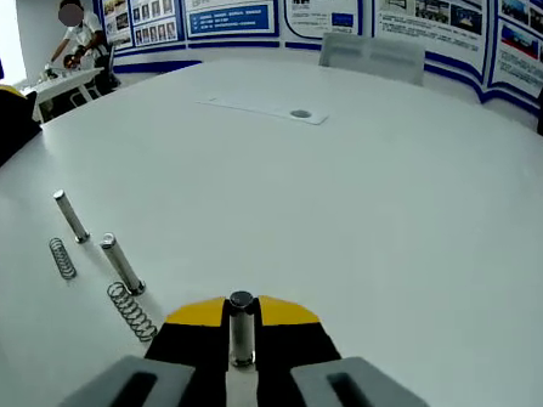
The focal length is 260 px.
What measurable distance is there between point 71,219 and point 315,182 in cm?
25.8

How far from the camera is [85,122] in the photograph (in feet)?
1.580

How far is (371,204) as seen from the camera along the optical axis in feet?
0.841

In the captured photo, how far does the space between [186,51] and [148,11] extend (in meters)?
0.898

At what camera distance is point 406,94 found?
64.1 cm

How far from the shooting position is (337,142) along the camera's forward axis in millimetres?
366

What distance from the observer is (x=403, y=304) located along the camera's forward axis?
0.544ft

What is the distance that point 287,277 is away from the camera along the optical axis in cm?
19.0

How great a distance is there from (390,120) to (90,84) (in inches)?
94.70

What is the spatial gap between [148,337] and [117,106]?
0.633m

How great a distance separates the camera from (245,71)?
0.807 m

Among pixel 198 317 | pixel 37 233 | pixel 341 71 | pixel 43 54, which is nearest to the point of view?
pixel 198 317

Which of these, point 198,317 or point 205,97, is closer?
point 198,317

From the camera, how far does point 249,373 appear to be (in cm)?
13.2

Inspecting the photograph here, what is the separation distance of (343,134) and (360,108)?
15.8 cm

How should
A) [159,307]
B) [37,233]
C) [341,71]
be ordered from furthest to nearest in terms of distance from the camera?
1. [341,71]
2. [37,233]
3. [159,307]

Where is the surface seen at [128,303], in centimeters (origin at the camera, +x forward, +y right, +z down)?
(16.0, -10.4, 7.8)

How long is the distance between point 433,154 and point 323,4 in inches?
76.46

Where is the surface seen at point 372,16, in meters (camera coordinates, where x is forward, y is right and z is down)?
(1.461, 0.821, -1.380)

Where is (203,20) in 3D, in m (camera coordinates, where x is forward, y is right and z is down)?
(2.123, -0.675, -1.921)

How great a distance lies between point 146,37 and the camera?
2596mm

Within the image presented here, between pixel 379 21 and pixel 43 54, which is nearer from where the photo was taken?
pixel 379 21

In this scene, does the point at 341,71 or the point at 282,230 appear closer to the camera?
the point at 282,230
